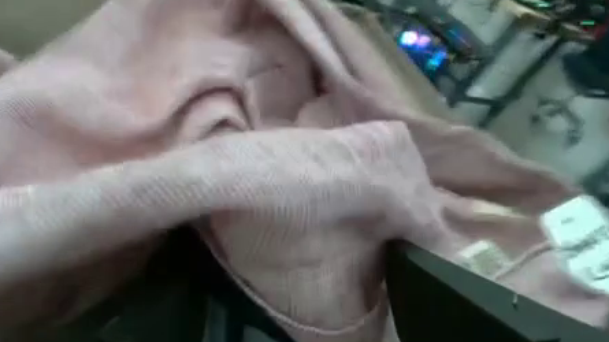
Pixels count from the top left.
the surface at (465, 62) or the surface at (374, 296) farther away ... The surface at (465, 62).
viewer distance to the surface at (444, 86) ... 9.5 feet.
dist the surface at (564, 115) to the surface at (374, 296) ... 13.9 feet.
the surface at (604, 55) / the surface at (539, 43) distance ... 2.7 feet.
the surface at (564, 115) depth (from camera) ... 12.4 feet.
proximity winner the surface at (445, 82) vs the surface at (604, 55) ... The surface at (445, 82).
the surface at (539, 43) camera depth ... 9.9 feet.
